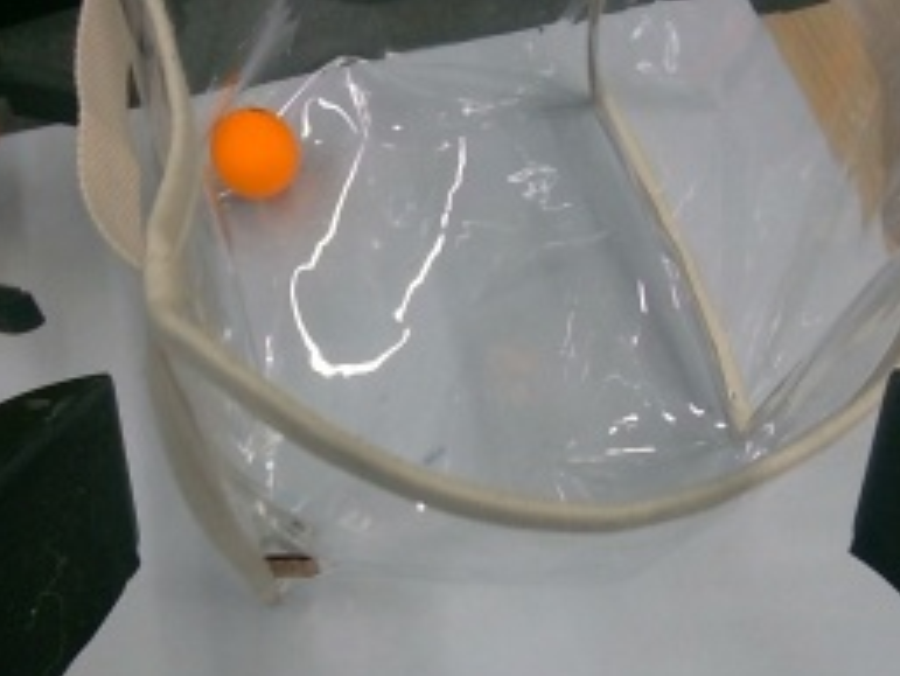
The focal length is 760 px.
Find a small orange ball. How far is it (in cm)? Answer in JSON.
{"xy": [253, 141], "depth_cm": 34.3}
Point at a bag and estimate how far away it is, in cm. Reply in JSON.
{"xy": [597, 267], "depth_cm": 36.8}
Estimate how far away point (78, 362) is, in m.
0.355
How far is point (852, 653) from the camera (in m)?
0.311
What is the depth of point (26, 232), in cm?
37.9
